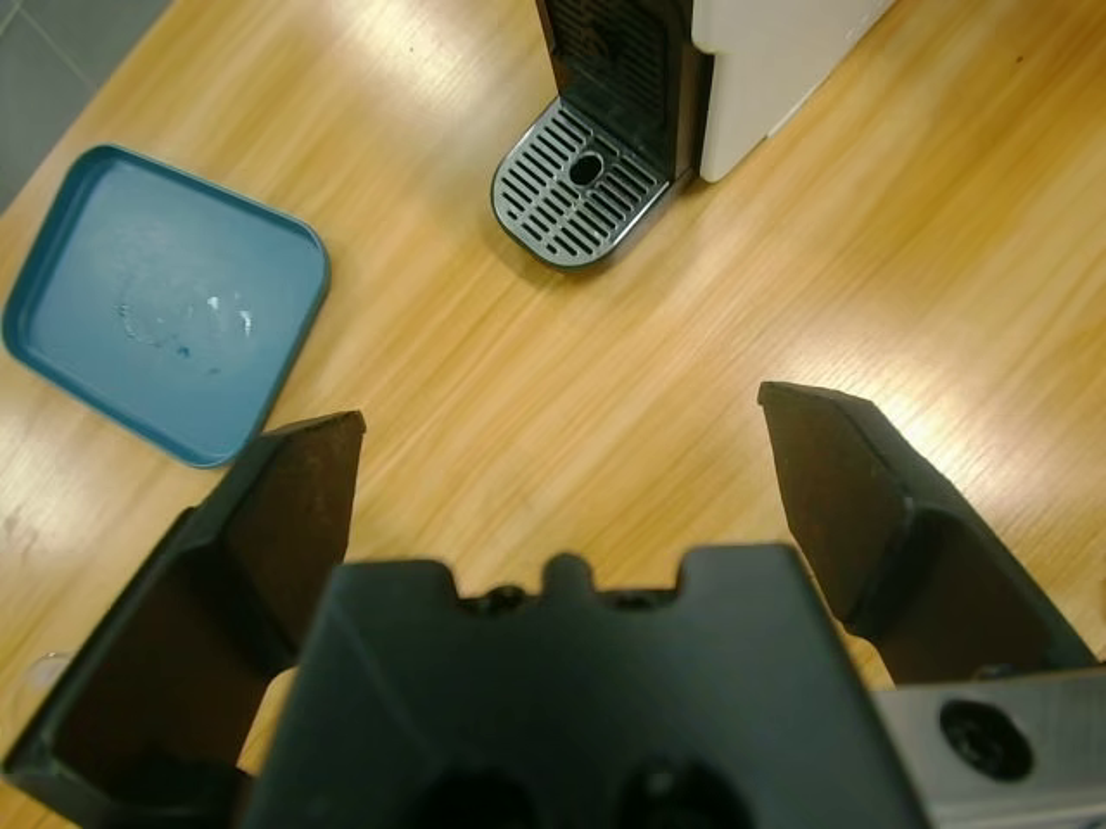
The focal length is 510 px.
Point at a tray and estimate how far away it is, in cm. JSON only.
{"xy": [166, 297], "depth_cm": 34.4}
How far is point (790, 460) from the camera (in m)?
0.11
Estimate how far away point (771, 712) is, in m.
0.04
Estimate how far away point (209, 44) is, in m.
0.36
